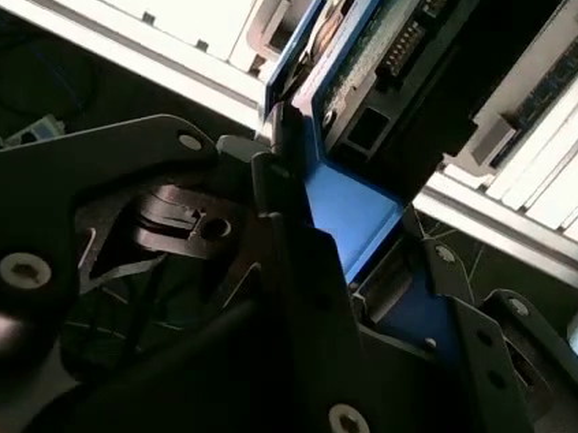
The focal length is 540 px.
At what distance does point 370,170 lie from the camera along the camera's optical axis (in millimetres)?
123

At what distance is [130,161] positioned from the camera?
0.095 m

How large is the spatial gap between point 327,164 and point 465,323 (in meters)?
0.045

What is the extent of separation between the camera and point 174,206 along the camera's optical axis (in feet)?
0.342

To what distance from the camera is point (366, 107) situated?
117 mm

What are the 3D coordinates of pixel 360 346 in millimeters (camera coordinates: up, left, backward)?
(-19, -10, -78)

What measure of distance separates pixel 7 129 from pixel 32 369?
4.634 feet

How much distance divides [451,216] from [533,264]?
9.1 centimetres

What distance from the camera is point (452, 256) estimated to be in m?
0.126

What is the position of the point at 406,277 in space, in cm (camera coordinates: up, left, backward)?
(-1.4, -2.7, -12.3)

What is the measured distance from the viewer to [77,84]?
124.3cm

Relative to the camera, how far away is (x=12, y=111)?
127.8cm

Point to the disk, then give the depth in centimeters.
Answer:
(396, 8), 12.8 centimeters

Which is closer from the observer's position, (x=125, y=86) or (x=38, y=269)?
(x=38, y=269)

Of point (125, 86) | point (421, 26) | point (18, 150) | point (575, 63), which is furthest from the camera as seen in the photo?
point (125, 86)

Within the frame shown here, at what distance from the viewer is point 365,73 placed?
0.415 feet

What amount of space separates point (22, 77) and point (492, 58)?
1.338 m

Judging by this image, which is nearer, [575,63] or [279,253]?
[279,253]
